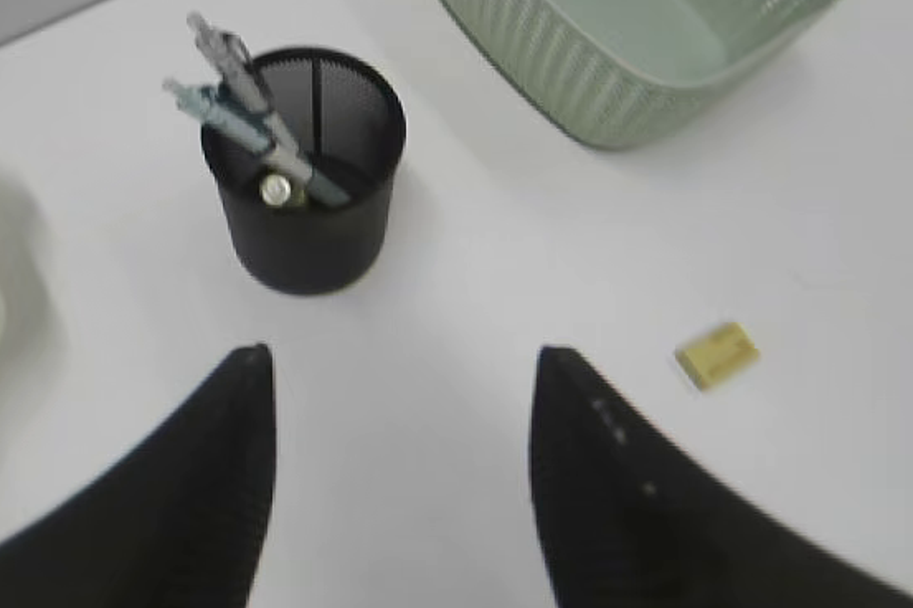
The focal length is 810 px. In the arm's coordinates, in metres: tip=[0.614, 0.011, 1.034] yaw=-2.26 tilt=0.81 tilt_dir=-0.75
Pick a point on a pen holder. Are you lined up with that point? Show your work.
Pen holder: pixel (307, 174)
Going straight down, the gripper lands at: (351, 512)
Gap right in the image: about -0.022 m
Gap up in the image: about 0.115 m
Image right, in the arm's axes = (cos(yaw), sin(yaw)) = (cos(-2.26), sin(-2.26)) = (-0.636, -0.772)
Image up, in the arm's axes = (-sin(yaw), cos(yaw)) = (0.772, -0.636)
Move = gap right * image right + gap up * image up = -0.022 * (-0.636, -0.772) + 0.115 * (0.772, -0.636) = (0.103, -0.056) m
Goal = tip + move = (0.614, 0.011) + (0.103, -0.056) = (0.717, -0.045) m
Length of the move = sqrt(0.103^2 + (-0.056)^2) = 0.117 m
Lined up (within 0.02 m)? 0.117 >= 0.02, so no
